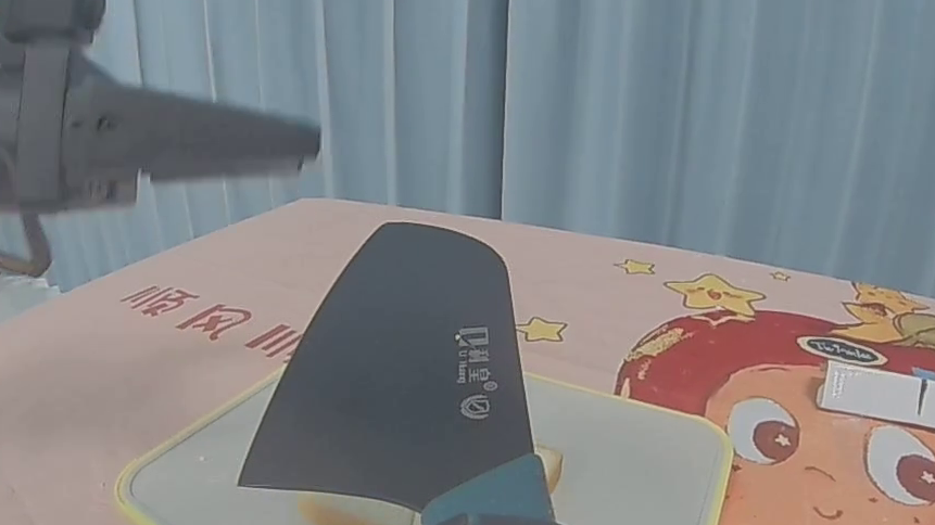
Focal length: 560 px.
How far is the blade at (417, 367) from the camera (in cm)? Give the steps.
Real span ≈ 5.6 cm
Endpoints: (296, 349), (524, 384)
Apparent span = sqrt((524 - 296)^2 + (384 - 349)^2) = 231 px
Depth = focal length * real span / apparent span = 560 * 5.6 / 231 = 13.6 cm
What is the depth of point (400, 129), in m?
1.131
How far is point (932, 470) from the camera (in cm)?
25.4
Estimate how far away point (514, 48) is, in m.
0.942
